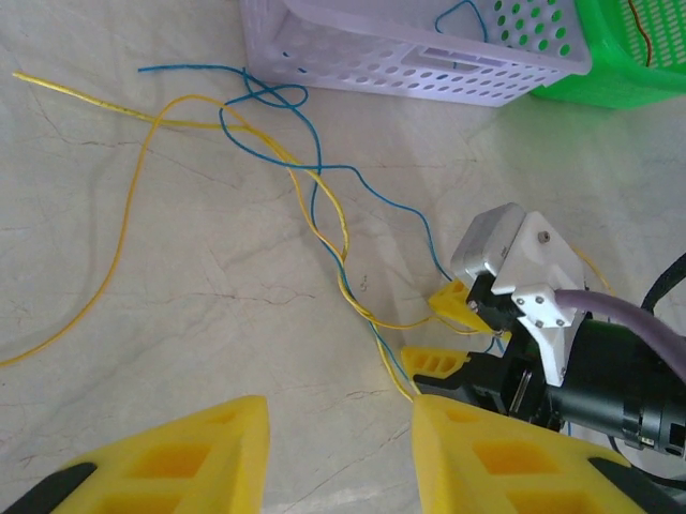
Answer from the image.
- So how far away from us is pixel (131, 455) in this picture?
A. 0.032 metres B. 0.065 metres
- B
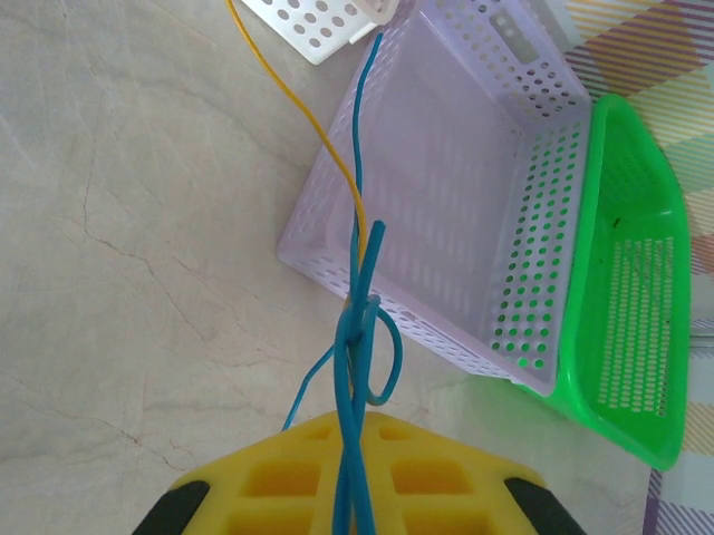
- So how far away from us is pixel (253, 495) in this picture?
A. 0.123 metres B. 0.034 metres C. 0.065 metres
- C
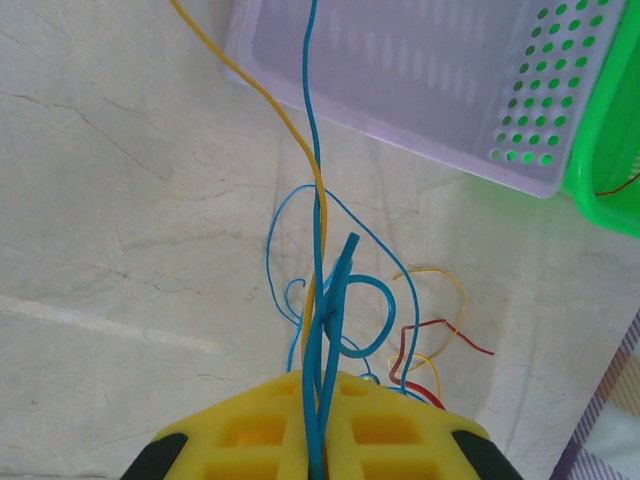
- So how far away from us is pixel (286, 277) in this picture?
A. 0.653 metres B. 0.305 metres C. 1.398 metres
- B
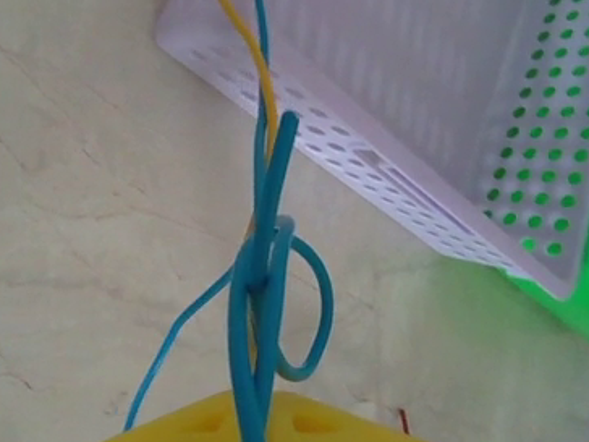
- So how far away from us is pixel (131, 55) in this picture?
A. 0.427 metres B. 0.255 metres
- B
